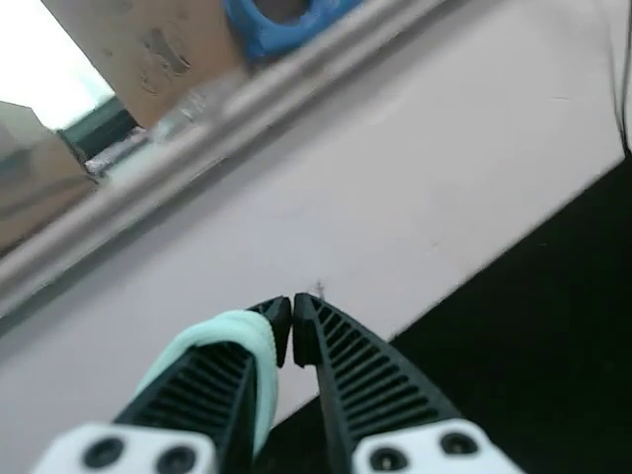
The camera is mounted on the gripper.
**Could you estimate how far pixel (x=144, y=295) is from the camera (centimeters)?**
38.6cm.

**Say which is more distant from the camera: pixel (x=132, y=371) or pixel (x=483, y=224).**
Pixel (x=483, y=224).

**What's the camera's distance to pixel (x=600, y=42) (centimeters)?**
51.4cm.

**depth from camera for pixel (x=87, y=458)
Measure in centimeters.**
7.2cm.

**is the camera less than 110cm away from pixel (x=431, y=239)**
Yes.

